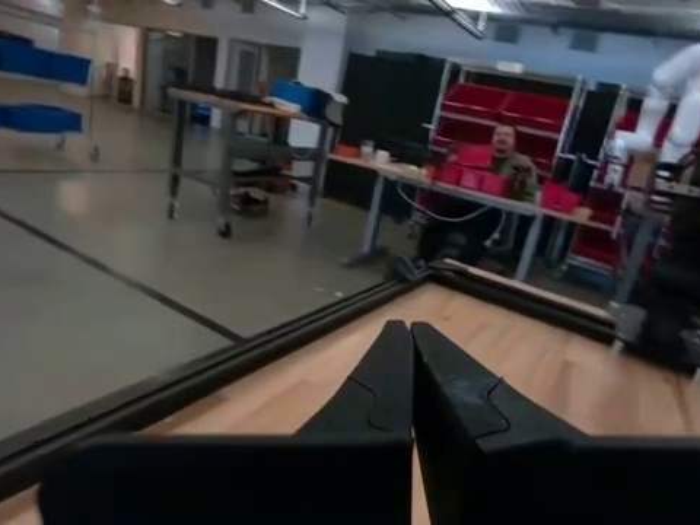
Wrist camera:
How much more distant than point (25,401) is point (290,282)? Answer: Approximately 1.54 m.
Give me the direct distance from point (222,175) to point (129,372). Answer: Approximately 2.18 m.
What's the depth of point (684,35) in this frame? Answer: Looks like 4.47 m.
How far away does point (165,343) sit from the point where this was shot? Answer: Close to 2.17 m.
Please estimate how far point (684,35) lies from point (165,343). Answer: It comes to 5.40 m.
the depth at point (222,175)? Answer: It's 3.78 m away.
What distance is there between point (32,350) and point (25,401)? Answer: Just about 0.36 m.
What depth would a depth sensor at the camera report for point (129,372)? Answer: 1.92 m, roughly.
